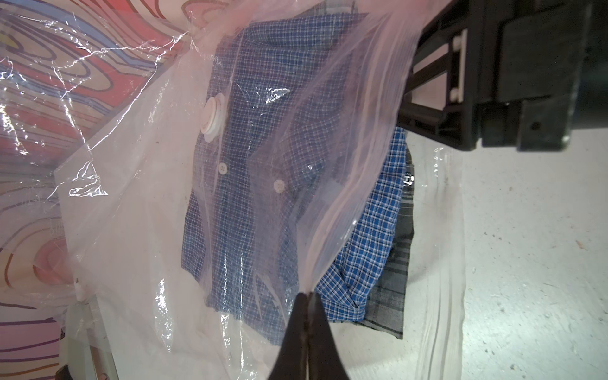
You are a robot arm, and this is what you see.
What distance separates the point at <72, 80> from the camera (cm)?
34.1

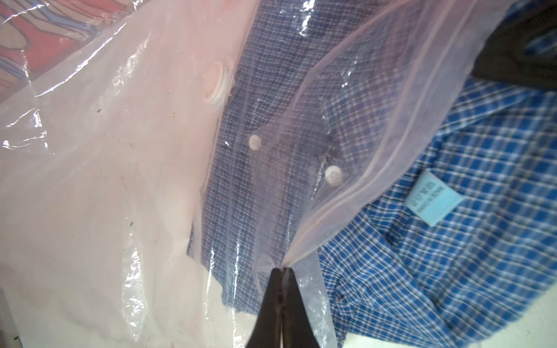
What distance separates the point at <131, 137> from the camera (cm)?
26.3

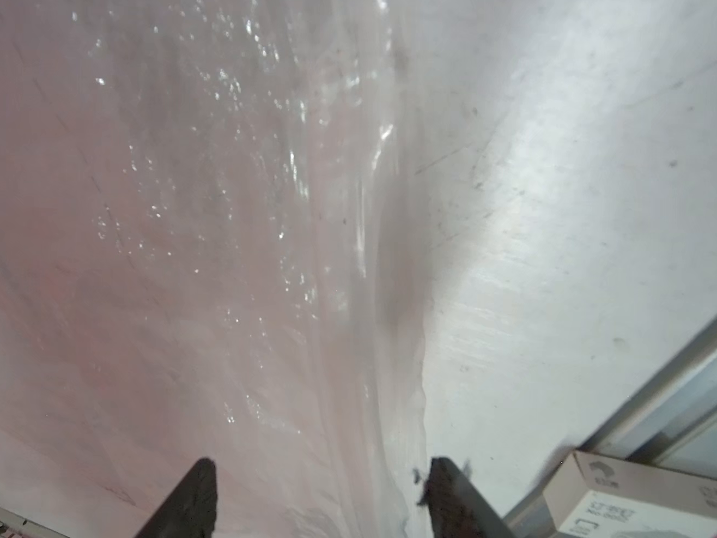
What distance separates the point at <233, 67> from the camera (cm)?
9.2

